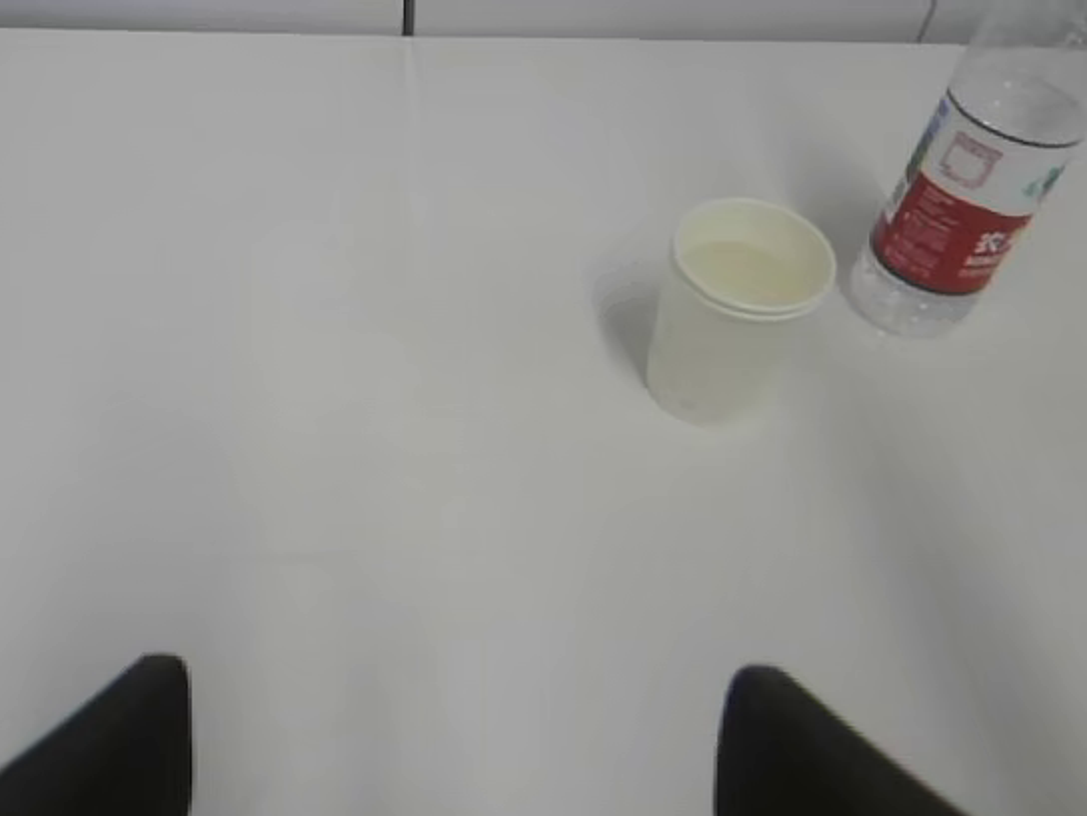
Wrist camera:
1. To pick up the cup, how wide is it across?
5.7 cm
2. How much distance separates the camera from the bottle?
Its depth is about 40.7 cm.
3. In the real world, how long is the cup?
10.2 cm, roughly.
